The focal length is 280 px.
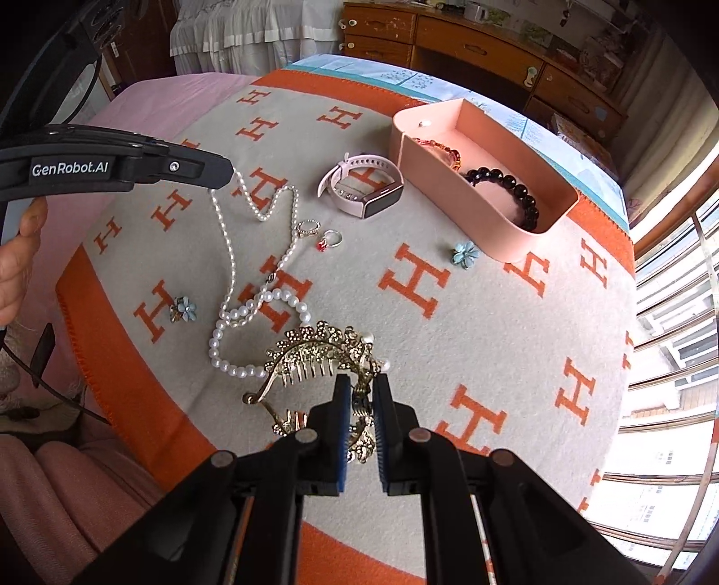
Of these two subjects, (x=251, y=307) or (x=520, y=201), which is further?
(x=520, y=201)

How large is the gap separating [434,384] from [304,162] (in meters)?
0.24

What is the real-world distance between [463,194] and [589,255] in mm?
182

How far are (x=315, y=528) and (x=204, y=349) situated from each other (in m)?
0.16

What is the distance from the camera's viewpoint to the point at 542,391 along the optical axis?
181 mm

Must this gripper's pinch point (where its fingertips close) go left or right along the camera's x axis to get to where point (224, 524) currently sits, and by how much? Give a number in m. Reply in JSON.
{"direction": "left", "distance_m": 0.035}

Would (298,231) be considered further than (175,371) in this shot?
Yes

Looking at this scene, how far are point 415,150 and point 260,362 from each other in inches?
8.65

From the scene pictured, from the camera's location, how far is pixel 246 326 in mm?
195

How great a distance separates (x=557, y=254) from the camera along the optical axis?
22.6 centimetres

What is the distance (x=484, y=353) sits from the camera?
0.630ft

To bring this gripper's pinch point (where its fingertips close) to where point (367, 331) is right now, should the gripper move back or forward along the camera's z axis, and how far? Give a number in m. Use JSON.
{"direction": "forward", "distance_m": 0.067}

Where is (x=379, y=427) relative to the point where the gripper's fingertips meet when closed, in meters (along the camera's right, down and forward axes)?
(0.005, 0.005, -0.038)

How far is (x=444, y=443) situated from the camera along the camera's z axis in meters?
0.07

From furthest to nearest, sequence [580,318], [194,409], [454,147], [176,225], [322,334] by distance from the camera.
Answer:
[454,147] → [176,225] → [580,318] → [194,409] → [322,334]

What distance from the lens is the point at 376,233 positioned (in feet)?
0.74

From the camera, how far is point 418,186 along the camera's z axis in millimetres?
244

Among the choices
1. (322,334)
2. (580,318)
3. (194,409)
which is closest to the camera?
(322,334)

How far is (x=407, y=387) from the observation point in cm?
18.3

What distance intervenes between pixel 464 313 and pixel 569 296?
4.87 inches

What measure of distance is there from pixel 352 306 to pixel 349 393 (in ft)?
0.32

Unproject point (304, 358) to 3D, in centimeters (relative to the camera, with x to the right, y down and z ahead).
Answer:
(-2.9, 2.5, 13.8)

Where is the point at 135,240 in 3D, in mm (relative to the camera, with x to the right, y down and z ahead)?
(-252, -78, 223)

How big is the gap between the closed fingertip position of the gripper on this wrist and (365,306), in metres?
0.08

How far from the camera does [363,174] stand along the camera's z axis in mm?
249

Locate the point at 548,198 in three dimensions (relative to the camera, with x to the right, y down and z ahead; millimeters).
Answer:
(212, -126, 238)

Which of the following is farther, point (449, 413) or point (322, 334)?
point (449, 413)
